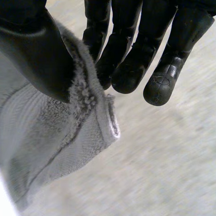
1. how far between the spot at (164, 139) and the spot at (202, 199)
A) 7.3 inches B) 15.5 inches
A
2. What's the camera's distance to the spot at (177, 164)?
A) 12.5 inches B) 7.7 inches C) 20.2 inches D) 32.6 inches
C
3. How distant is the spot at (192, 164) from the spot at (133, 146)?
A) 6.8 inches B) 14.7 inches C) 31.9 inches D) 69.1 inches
A
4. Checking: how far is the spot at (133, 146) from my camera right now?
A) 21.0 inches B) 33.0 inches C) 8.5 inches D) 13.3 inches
A
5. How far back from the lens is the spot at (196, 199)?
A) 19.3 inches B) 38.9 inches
A
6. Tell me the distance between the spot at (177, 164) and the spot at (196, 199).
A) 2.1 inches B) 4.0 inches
B
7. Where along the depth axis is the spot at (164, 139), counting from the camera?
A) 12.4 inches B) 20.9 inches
B
